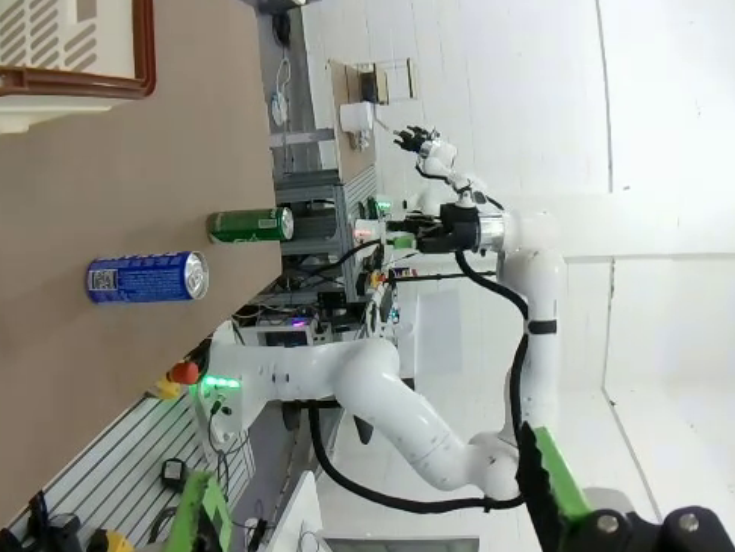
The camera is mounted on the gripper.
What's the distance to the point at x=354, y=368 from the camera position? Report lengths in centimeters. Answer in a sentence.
The z-distance from the camera to the point at x=354, y=368 is 100.3cm.
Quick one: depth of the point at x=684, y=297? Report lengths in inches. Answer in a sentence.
In camera coordinates, the point at x=684, y=297 has a depth of 161.3in.
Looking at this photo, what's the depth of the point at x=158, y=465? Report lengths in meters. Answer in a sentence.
The camera is separated from the point at x=158, y=465 by 0.899m.
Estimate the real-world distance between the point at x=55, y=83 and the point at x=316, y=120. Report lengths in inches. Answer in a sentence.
Going straight from the point at x=55, y=83 to the point at x=316, y=120 covers 174.8in.
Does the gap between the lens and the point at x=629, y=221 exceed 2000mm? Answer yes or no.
Yes
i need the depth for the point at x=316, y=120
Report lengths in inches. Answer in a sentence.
Along the camera's viewing axis, the point at x=316, y=120 is 177.6in out.
